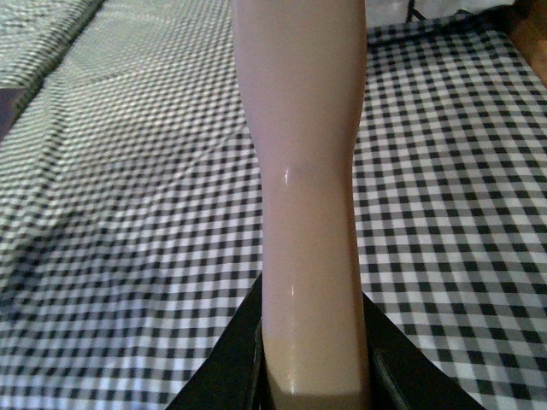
> Compare the spot at x=132, y=47 with the spot at x=437, y=153: which one is closer to the camera?
spot at x=437, y=153
> Could you estimate how far the spot at x=408, y=284 is from the camera? (in millimeters) Leave out the unit.
304
> Say the depth of the spot at x=172, y=225. (in millimeters) Leave out the unit.
445
